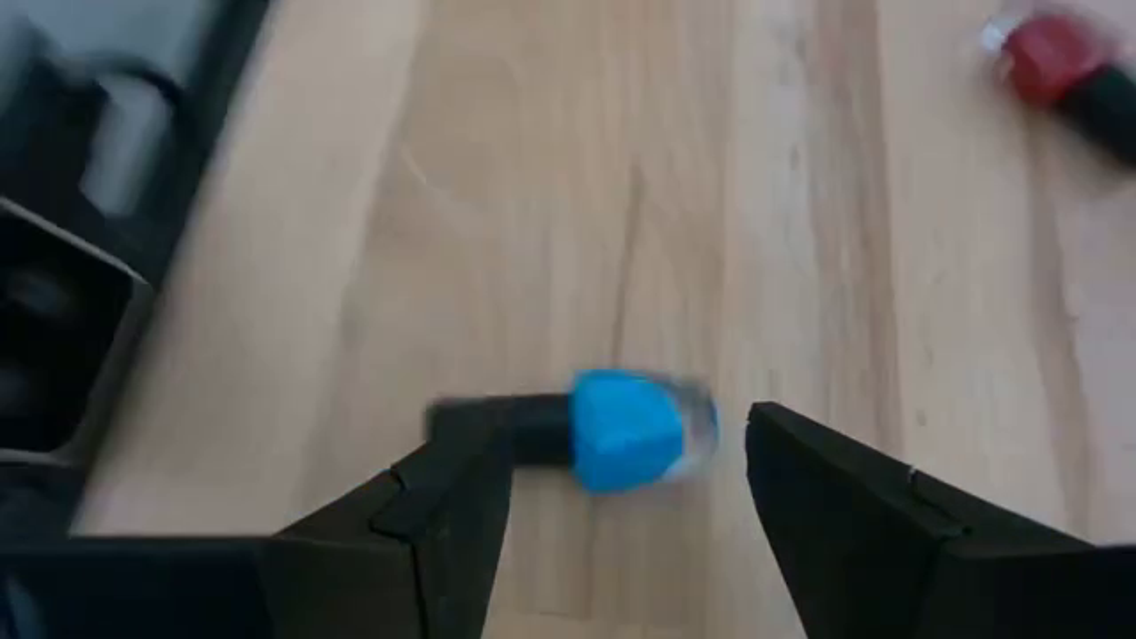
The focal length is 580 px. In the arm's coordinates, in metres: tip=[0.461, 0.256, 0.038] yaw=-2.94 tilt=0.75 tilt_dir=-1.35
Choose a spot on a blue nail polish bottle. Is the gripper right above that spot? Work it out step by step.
Blue nail polish bottle: pixel (625, 426)
Going straight down, the gripper lands at: (624, 426)
Gap right in the image ≈ 0.000 m
Gap up in the image ≈ 0.000 m
Image right, in the arm's axes = (cos(yaw), sin(yaw)) = (cos(-2.94), sin(-2.94)) = (-0.980, -0.200)
Image up, in the arm's axes = (-sin(yaw), cos(yaw)) = (0.200, -0.980)
Move = gap right × image right + gap up × image up = 0.000 × (-0.980, -0.200) + 0.000 × (0.200, -0.980) = (0.000, 0.000) m
Goal = tip + move = (0.461, 0.256) + (0.000, 0.000) = (0.461, 0.256) m
Distance to move = √(0.000² + 0.000²) = 0.000 m
Lined up (within 0.02 m)? 0.000 < 0.02, so yes
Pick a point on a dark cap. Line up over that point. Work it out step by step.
Dark cap: pixel (542, 428)
Going straight down, the gripper lands at: (624, 426)
Gap right in the image ≈ -0.016 m
Gap up in the image ≈ 0.000 m
Image right, in the arm's axes = (cos(yaw), sin(yaw)) = (cos(-2.94), sin(-2.94)) = (-0.980, -0.200)
Image up, in the arm's axes = (-sin(yaw), cos(yaw)) = (0.200, -0.980)
Move = gap right × image right + gap up × image up = -0.016 × (-0.980, -0.200) + 0.000 × (0.200, -0.980) = (0.016, 0.003) m
Goal = tip + move = (0.461, 0.256) + (0.016, 0.003) = (0.477, 0.259) m
Distance to move = √(0.016² + 0.003²) = 0.016 m
Lined up before the move (within 0.02 m)? 0.016 < 0.02, so yes
